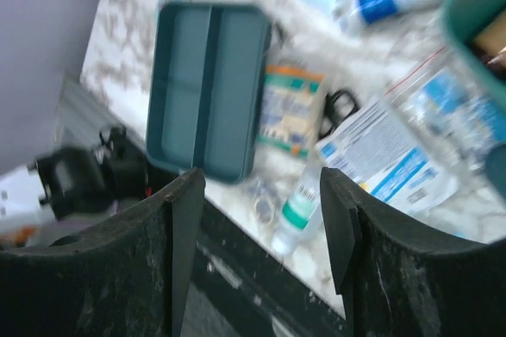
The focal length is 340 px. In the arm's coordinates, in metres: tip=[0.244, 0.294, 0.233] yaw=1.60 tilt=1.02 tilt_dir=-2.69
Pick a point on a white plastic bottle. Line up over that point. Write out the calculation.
White plastic bottle: at (299, 224)
Where the gripper would land: (384, 151)
Gap right in the image ≈ -0.080 m
Gap up in the image ≈ -0.075 m
Image right, in the arm's axes = (cos(yaw), sin(yaw)) = (cos(1.60), sin(1.60)) = (-0.029, 1.000)
Image up, in the arm's axes = (-sin(yaw), cos(yaw)) = (-1.000, -0.029)
Move = gap right × image right + gap up × image up = -0.080 × (-0.029, 1.000) + (-0.075) × (-1.000, -0.029) = (0.077, -0.078) m
Goal = tip + move = (0.244, 0.294) + (0.077, -0.078) = (0.321, 0.216) m
Length of the move = √(0.077² + (-0.078)²) = 0.110 m
Lined up already (within 0.02 m)? 0.110 ≥ 0.02, so no
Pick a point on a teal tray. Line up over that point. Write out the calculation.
Teal tray: at (211, 46)
Where the gripper would land: (384, 151)
Gap right in the image ≈ -0.208 m
Gap up in the image ≈ 0.125 m
Image right, in the arm's axes = (cos(yaw), sin(yaw)) = (cos(1.60), sin(1.60)) = (-0.029, 1.000)
Image up, in the arm's axes = (-sin(yaw), cos(yaw)) = (-1.000, -0.029)
Move = gap right × image right + gap up × image up = -0.208 × (-0.029, 1.000) + 0.125 × (-1.000, -0.029) = (-0.119, -0.212) m
Goal = tip + move = (0.244, 0.294) + (-0.119, -0.212) = (0.125, 0.082) m
Length of the move = √((-0.119)² + (-0.212)²) = 0.243 m
Lined up already (within 0.02 m)? 0.243 ≥ 0.02, so no
